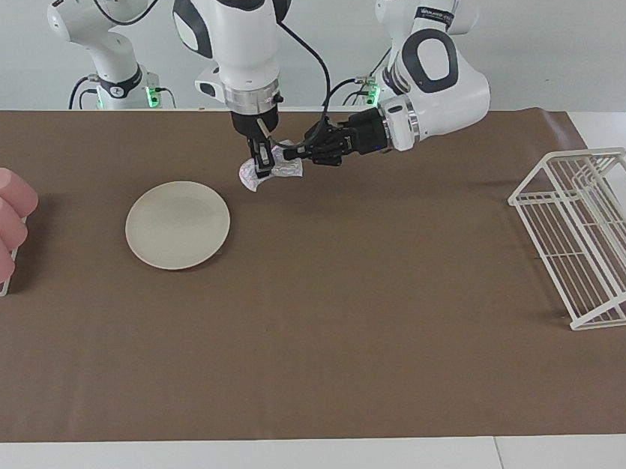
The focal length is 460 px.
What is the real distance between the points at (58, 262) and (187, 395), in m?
0.397
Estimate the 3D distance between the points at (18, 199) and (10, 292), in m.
0.188
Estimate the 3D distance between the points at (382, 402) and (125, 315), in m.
0.512
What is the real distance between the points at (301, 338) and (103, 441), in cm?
38.9
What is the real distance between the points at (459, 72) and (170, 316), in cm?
68.6
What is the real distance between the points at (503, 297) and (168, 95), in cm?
107.2
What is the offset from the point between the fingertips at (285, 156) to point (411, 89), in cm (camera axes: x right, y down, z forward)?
21.4, -11.0, -4.9
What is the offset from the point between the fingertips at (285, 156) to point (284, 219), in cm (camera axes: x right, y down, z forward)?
0.8, 12.2, 21.4
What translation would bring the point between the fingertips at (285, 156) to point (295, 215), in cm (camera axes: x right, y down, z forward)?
3.4, 11.4, 22.3
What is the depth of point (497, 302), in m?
0.938
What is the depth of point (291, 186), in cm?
110.3
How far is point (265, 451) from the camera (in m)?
0.772
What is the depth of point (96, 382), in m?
0.834
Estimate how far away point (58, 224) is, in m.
1.026
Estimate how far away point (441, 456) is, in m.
0.772
